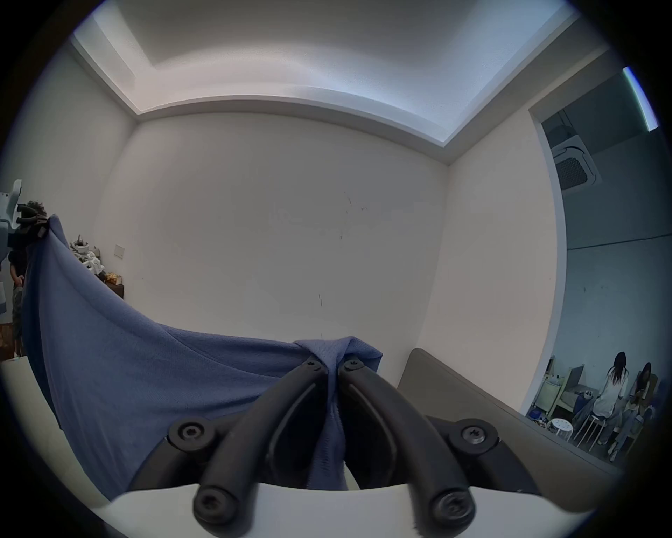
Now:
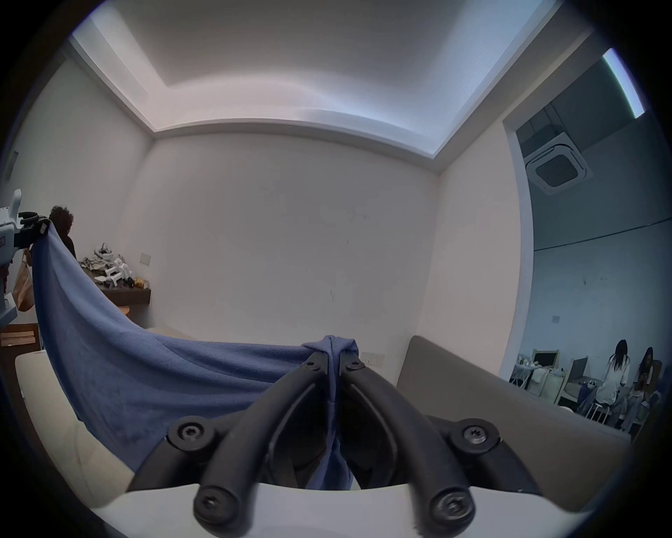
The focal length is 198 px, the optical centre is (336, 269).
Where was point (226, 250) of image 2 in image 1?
[202, 243]
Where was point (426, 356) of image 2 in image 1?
[430, 377]
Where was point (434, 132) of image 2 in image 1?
[445, 119]
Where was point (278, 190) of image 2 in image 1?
[263, 174]
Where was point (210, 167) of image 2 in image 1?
[192, 149]
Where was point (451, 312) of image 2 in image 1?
[463, 327]
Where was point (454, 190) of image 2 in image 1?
[468, 183]
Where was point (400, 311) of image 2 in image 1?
[401, 320]
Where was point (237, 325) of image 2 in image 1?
[213, 330]
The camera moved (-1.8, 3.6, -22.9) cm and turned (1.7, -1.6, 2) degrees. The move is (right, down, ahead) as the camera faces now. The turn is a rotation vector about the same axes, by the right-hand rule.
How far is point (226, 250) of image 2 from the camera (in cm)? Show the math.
Same point in image 1: (202, 243)
Lens distortion: too large to triangulate
Depth: about 136.2 cm
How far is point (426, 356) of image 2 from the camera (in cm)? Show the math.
Same point in image 1: (430, 377)
Lens distortion: too large to triangulate
Depth: about 105.9 cm
